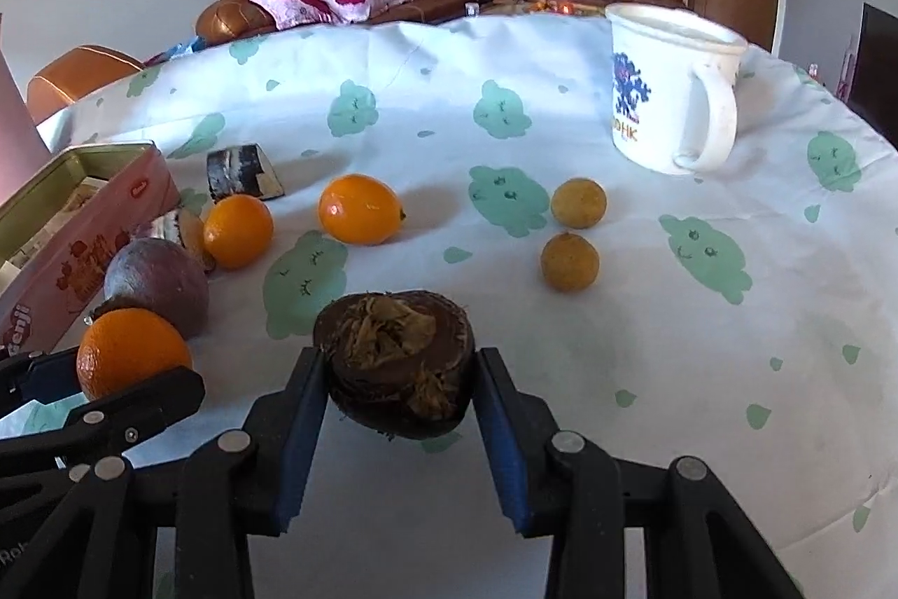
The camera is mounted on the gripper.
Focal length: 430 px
Query: Turning the picture a quarter turn counterclockwise, is the dark brown wrinkled fruit located at (x=401, y=352) then above or below the white mug?
Result: below
Query: Looking from the bottom of the picture upward, is the round orange citrus fruit located at (x=129, y=346) seen earlier than the white mug?
Result: yes
Query: Passing an item from the spot of the dark brown wrinkled fruit located at (x=401, y=352) to the spot of the round orange citrus fruit located at (x=129, y=346), which image direction does it move: left or right?
Result: left
Query: With x increasing rightward in the image, would sorting the list [the purple fruit located at (x=156, y=276), the white mug] by ascending x leave it unchanged?
Result: yes
Query: By the rule that equal-sized things look smaller with distance, which of two equal-sized objects at these positions would seem smallest, the dark brown wrinkled fruit located at (x=401, y=352) or the white mug?
Result: the white mug
